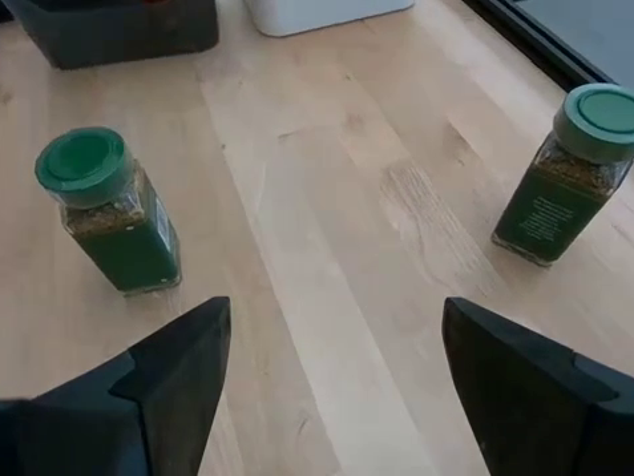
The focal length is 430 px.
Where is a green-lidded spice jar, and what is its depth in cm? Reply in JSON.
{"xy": [608, 121], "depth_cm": 20.3}
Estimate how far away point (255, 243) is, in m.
0.305
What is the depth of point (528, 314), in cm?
26.3
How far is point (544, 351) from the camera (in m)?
0.075
